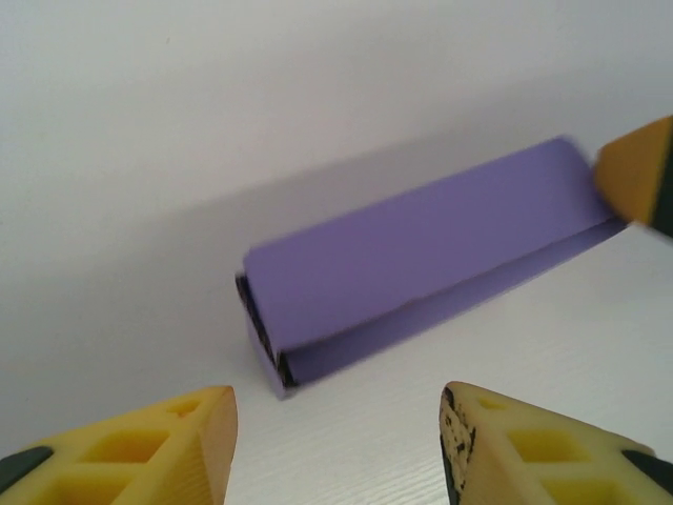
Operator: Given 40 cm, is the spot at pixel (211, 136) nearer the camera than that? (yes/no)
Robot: yes
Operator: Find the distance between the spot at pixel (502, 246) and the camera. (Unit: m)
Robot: 0.156 m, roughly.
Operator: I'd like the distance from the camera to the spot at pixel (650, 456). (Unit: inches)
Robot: 2.4 in.
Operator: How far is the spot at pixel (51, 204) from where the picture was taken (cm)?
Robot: That's 22.8 cm.
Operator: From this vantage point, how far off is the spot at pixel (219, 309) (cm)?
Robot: 22.6 cm or so.
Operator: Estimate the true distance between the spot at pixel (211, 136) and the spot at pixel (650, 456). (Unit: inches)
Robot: They're about 9.9 in apart.
